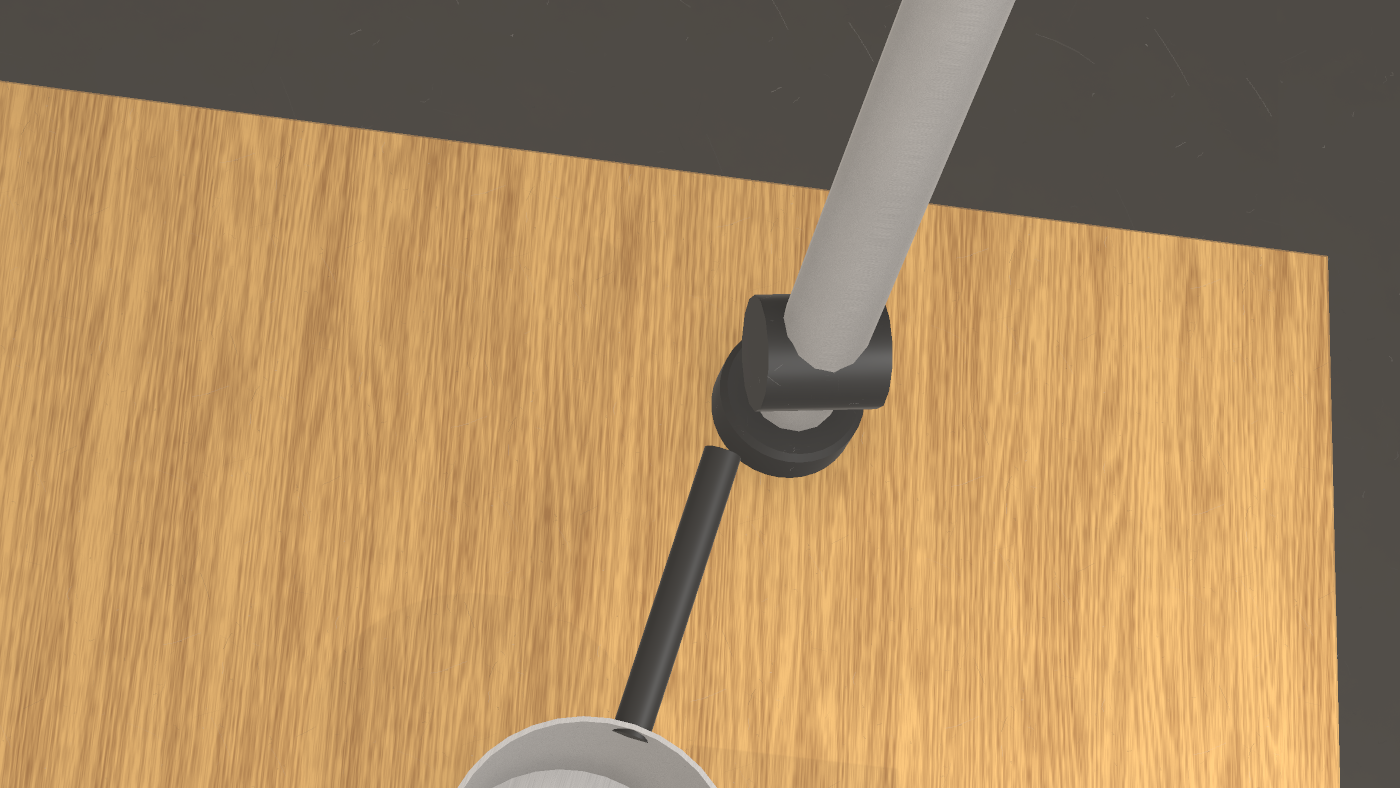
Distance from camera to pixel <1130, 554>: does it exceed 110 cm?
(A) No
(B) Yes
(B) Yes

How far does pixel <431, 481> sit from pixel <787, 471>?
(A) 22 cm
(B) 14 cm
(A) 22 cm

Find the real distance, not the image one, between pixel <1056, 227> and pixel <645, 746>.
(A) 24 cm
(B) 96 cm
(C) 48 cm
(C) 48 cm

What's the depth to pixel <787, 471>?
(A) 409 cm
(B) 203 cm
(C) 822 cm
(B) 203 cm

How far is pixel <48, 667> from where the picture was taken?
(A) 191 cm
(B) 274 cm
(A) 191 cm

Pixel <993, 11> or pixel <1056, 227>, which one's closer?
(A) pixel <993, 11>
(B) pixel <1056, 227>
(A) pixel <993, 11>

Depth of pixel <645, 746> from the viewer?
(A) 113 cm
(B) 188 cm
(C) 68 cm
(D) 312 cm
(B) 188 cm

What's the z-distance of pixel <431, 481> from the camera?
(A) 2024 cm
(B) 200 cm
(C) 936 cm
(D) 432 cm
(B) 200 cm

